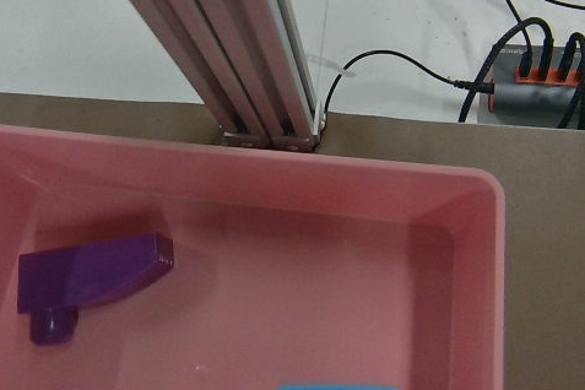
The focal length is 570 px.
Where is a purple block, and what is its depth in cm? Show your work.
Pixel: (63, 281)
Edge pixels: (19, 302), (155, 279)
Span in the image = sqrt((155 - 19)^2 + (302 - 279)^2) = 138 px
Real span ≈ 8.5 cm
Depth = focal length * real span / span in the image = 570 * 8.5 / 138 = 35.1 cm
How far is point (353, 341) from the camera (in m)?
0.351
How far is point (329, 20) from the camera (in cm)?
56.3
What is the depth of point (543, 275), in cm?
35.2
